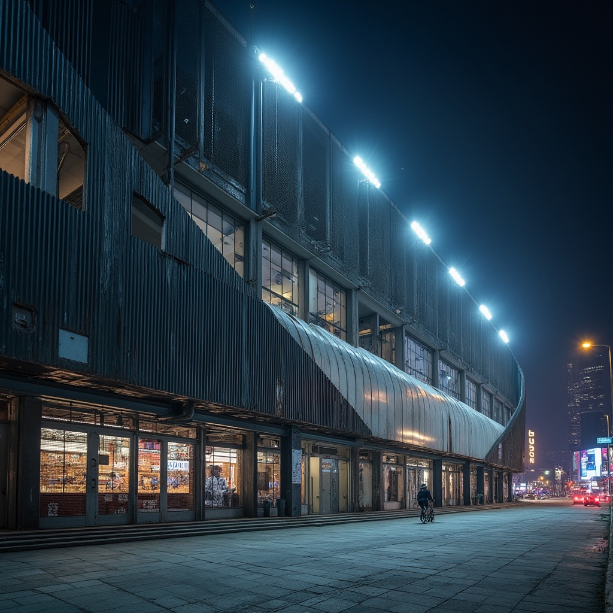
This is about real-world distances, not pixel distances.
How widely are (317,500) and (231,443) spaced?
295 inches

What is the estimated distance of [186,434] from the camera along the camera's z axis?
75.8 ft

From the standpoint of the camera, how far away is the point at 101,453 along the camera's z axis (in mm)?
19219

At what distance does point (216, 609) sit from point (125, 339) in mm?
9133

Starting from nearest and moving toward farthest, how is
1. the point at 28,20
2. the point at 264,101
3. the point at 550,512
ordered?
the point at 28,20, the point at 264,101, the point at 550,512

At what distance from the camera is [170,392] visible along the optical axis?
1800 centimetres

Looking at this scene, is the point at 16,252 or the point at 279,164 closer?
the point at 16,252

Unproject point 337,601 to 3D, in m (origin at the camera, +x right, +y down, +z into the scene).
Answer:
(0.48, 4.48, 9.27)

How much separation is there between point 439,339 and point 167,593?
163 ft

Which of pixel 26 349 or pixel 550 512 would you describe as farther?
pixel 550 512

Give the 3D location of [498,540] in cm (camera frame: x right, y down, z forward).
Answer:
(615, 750, 1958)

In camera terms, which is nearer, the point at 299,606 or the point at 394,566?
the point at 299,606

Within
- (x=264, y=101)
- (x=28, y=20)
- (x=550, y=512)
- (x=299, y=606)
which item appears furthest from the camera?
(x=550, y=512)

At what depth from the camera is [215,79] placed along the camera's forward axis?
93.1ft

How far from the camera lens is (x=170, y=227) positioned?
63.8 feet

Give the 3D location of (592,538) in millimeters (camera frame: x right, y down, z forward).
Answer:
(9819, 7952, 20922)

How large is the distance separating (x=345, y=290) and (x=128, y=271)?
24.8m

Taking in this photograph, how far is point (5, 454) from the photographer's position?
53.4ft

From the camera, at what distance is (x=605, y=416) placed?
74.9m

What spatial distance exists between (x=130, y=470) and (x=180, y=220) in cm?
844

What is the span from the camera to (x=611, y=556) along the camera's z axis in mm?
14188

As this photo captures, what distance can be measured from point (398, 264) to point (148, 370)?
3396cm

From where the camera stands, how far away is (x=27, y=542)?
14406mm
